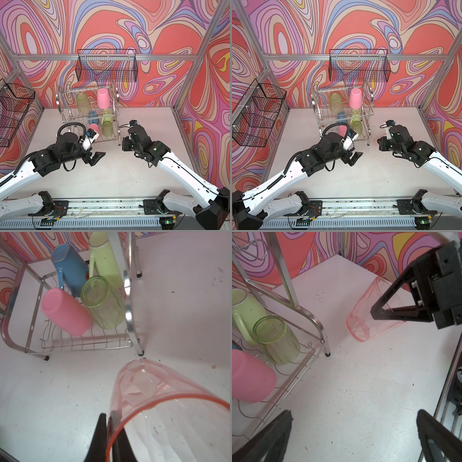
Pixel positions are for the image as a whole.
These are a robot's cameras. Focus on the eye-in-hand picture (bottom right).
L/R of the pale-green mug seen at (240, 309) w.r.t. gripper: Left
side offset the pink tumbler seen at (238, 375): Left by 18 cm
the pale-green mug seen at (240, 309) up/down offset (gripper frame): Up by 3 cm
